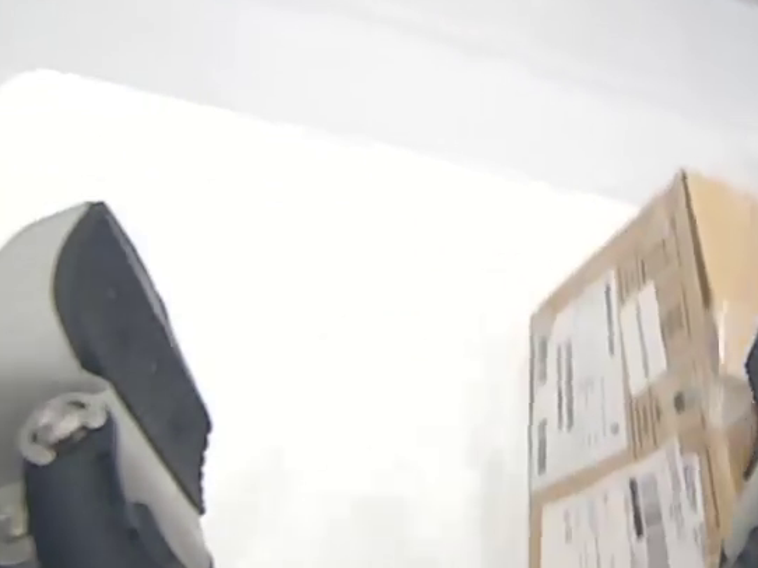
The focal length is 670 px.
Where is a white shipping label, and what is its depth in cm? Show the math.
Position in the image: (579, 379)
Edges: (571, 303), (579, 469)
Apparent span = √((579 - 571)² + (469 - 303)²) = 166 px
Real span ≈ 9.8 cm
Distance = focal length · real span / apparent span = 670 · 9.8 / 166 = 39.6 cm
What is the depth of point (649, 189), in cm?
168.3
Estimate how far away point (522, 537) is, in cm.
37.7
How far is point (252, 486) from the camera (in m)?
0.335
